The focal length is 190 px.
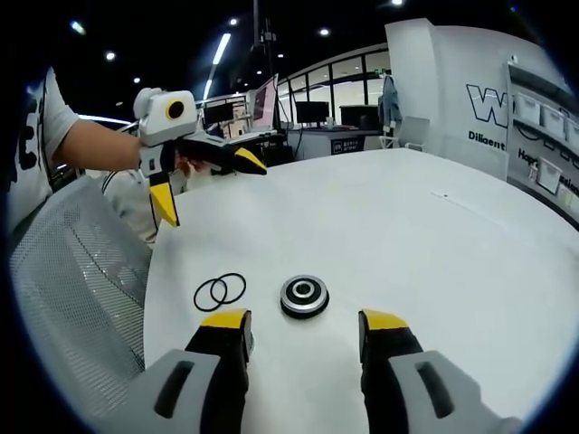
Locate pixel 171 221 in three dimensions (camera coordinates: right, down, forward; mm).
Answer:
(-106, 0, 136)

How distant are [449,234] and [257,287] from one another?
0.288 metres

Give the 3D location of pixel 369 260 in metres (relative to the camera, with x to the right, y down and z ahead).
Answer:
(0.085, 0.046, 0.214)

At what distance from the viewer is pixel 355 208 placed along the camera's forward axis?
0.332 m

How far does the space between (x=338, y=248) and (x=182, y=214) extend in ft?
1.146

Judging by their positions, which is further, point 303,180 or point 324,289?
point 303,180

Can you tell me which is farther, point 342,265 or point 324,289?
point 342,265

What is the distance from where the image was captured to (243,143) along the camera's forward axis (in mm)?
681

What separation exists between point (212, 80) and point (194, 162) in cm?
483.4

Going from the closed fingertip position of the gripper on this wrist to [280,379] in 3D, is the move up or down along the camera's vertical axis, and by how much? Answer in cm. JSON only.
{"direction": "down", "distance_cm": 5.6}

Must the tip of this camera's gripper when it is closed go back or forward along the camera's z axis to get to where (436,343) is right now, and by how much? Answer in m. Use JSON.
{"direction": "back", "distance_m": 0.018}

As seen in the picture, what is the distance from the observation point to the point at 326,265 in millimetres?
215

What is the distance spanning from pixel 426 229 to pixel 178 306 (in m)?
0.356

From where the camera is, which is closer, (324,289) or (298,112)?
(324,289)

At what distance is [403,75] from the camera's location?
61.32 inches

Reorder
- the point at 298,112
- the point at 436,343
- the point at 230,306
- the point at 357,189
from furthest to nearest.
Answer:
the point at 298,112 → the point at 357,189 → the point at 230,306 → the point at 436,343

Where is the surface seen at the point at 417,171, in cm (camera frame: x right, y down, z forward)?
(39.1, -16.5, 52.2)

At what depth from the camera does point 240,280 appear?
8.00 inches

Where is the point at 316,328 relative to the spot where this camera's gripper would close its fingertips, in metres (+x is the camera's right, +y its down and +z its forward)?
(0.012, 0.030, 0.021)

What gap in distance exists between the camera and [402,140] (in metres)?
1.965

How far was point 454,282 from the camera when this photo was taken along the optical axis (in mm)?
157

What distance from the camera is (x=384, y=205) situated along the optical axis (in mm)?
331

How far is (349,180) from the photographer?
0.465 meters

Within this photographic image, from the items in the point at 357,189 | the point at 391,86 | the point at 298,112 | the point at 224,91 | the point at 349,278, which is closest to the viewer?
the point at 349,278

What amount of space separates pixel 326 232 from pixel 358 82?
3869 millimetres

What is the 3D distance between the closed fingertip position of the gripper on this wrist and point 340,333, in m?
0.048

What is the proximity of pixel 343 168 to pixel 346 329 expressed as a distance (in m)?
0.500
